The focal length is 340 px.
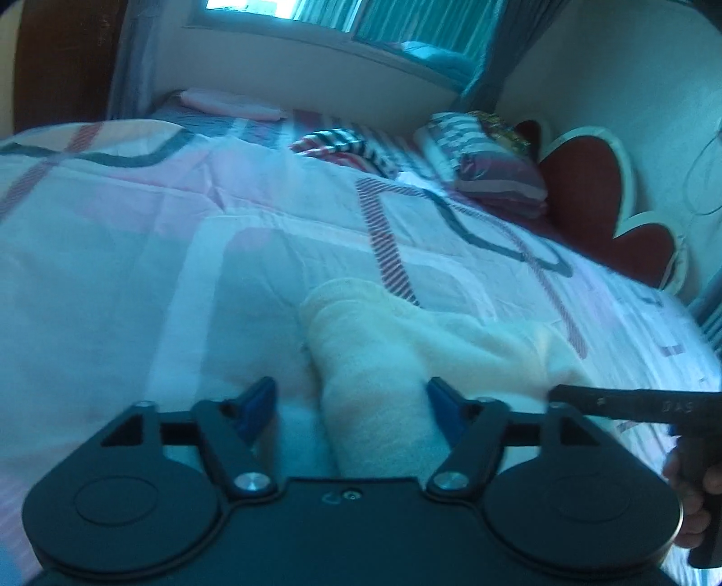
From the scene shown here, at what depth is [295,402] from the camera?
0.155 m

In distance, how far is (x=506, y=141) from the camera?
131.7 cm

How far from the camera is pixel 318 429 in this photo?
0.149m

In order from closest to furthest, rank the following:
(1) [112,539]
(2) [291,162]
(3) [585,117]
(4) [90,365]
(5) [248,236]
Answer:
(1) [112,539], (4) [90,365], (5) [248,236], (2) [291,162], (3) [585,117]

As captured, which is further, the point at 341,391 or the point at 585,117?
the point at 585,117

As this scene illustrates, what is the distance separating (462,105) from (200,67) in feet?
4.758

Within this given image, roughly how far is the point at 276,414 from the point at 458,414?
0.082 meters

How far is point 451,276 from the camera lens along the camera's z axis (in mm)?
294

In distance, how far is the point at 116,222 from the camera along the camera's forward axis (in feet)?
0.608

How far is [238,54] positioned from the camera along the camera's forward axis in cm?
125.9

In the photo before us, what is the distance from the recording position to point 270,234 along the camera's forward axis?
240 millimetres

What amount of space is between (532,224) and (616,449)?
5.102ft

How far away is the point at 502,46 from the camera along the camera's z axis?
1318mm

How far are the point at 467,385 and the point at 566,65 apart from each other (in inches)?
89.80

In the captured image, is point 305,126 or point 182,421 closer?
point 182,421

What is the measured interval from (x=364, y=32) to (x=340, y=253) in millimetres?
2045

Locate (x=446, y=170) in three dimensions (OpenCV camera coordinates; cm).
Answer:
(40.9, -60.2, 136.6)

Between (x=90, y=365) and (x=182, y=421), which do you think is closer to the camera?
(x=182, y=421)

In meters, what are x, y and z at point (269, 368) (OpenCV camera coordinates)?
(-0.042, 0.031, 0.162)

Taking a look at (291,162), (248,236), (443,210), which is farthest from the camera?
(443,210)

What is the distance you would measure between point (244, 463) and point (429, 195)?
1.339 feet

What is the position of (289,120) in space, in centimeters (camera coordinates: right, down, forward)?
(-29.1, -84.1, 133.8)

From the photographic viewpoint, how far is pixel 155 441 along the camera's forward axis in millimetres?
68
